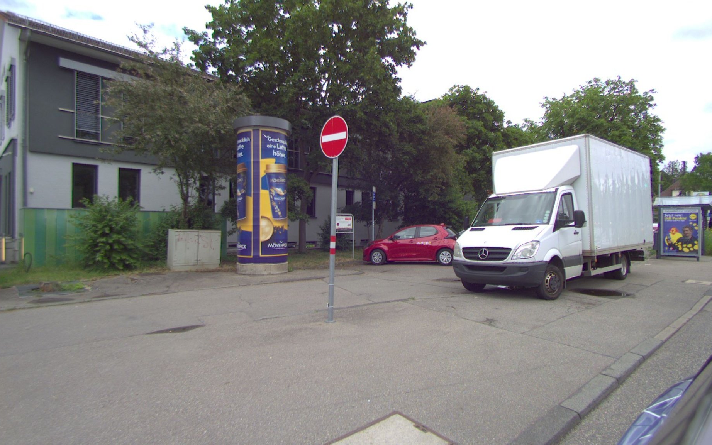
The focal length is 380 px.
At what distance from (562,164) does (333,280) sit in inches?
229

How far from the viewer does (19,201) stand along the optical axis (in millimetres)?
12718

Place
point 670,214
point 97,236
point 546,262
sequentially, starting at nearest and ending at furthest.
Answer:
point 546,262 → point 97,236 → point 670,214

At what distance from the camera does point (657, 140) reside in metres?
40.2

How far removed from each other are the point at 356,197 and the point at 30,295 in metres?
18.8

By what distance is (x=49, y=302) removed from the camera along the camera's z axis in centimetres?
680

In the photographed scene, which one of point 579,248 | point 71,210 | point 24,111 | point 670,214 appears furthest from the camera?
point 670,214

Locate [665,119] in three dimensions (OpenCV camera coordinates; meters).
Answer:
(32.92, -10.56, 41.45)

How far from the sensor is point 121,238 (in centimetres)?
1022

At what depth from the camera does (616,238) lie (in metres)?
9.27

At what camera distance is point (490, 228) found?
816 cm

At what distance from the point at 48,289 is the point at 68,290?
408 mm

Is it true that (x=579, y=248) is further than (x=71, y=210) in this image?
No

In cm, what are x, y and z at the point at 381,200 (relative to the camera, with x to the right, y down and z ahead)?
(137, -113, 2057)

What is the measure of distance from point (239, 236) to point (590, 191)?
8.66 meters

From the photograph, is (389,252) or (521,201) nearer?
(521,201)

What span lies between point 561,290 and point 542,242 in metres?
1.14

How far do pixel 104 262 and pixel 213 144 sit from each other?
4.86 m

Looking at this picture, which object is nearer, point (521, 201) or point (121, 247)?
point (521, 201)

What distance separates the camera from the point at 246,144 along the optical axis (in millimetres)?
10338

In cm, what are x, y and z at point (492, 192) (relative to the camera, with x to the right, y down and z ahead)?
(327, -69, 930)

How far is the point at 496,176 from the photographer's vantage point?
955 centimetres

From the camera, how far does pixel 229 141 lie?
1202 cm
